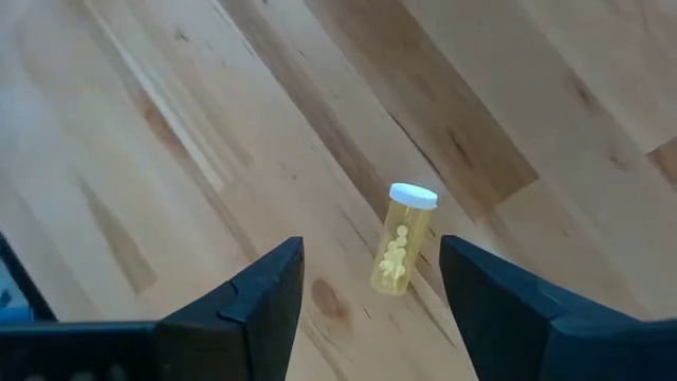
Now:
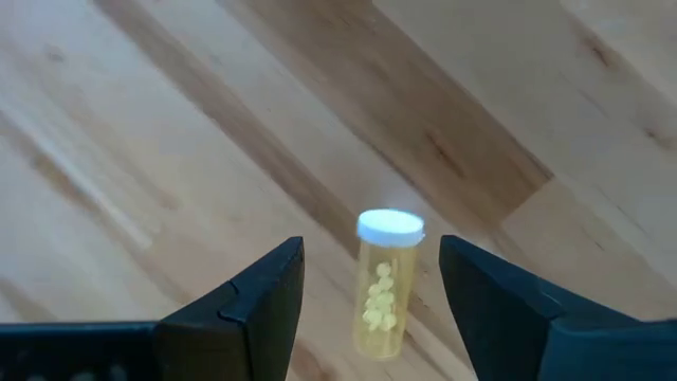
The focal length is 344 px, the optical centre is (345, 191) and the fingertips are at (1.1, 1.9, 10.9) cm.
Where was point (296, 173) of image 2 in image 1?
[348, 148]
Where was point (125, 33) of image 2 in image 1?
[237, 25]
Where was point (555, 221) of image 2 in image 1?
[536, 212]
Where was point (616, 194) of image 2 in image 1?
[582, 197]
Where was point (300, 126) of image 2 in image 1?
[358, 113]
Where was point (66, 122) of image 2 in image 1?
[178, 86]
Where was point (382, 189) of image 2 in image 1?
[410, 169]
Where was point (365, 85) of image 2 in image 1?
[411, 91]
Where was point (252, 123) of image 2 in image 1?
[321, 105]
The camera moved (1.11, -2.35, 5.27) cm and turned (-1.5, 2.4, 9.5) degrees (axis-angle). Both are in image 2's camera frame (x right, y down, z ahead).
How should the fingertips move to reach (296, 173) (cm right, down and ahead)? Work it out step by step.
Match in image 1: (348, 148)
Lens distortion: small
Without the rotation = (348, 148) rotated by (1.5, -2.4, -9.5) degrees = (326, 140)
Parallax in y = 140 - 173 = -33 px
Pixels from centre = 140 - 191 = -51 px
Depth = (focal length * move down - pixels from centre * move ahead) / parallax = (344 * (-2.35) - (-51) * 5.27) / (-33) = (-808.4 - (-268.77)) / (-33) = -539.63 / (-33) = 16.4 cm
Right of the camera = (x - centre x) * depth / focal length = (296 - 345) * 16.4 / 344 = -2.3 cm
Down from the camera = (y - centre y) * depth / focal length = (173 - 191) * 16.4 / 344 = -0.9 cm
From the fingertips = (right, down, depth) - fingertips = (-2.3, -0.9, 16.4) - (1.1, 1.9, 10.9) = (-3.4, -2.8, 5.5) cm
Between the fingers? no
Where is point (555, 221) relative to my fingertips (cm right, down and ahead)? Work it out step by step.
Match in image 1: (536, 212)
Lens distortion: small
Without the rotation = (536, 212) rotated by (1.5, -2.4, -9.5) degrees = (518, 173)
Parallax in y = 173 - 221 = -48 px
Pixels from centre = 173 - 191 = -18 px
Depth = (focal length * move down - pixels from centre * move ahead) / parallax = (344 * (-2.35) - (-18) * 5.27) / (-48) = (-808.4 - (-94.86)) / (-48) = -713.54 / (-48) = 14.9 cm
Right of the camera = (x - centre x) * depth / focal length = (555 - 345) * 14.9 / 344 = 9.1 cm
Down from the camera = (y - centre y) * depth / focal length = (221 - 191) * 14.9 / 344 = 1.3 cm
From the fingertips = (right, down, depth) - fingertips = (9.1, 1.3, 14.9) - (1.1, 1.9, 10.9) = (8.0, -0.6, 4.0) cm
Between the fingers? no
